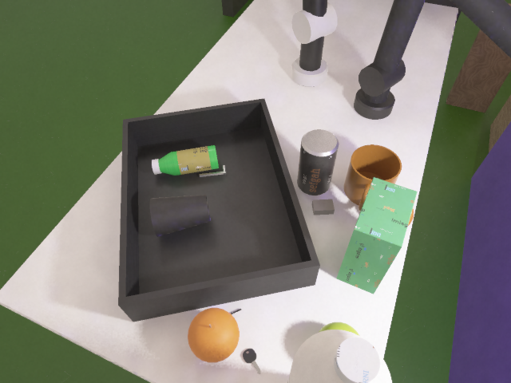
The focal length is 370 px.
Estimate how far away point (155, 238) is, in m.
0.678
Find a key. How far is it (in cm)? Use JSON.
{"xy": [251, 358], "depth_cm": 55.0}
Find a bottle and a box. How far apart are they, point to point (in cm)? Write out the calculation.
Bottle: pixel (187, 161), depth ~ 73.4 cm
Box: pixel (377, 234), depth ~ 49.0 cm
Offset across the image ~ 31.8 cm
Depth offset = 73.4 - 49.0 = 24.4 cm
Distance = sqrt(offset across the image**2 + depth offset**2) = sqrt(31.8**2 + 24.4**2) = 40.1 cm
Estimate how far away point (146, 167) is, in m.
0.784
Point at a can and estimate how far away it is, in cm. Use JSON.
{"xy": [317, 161], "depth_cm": 64.7}
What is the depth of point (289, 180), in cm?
66.0
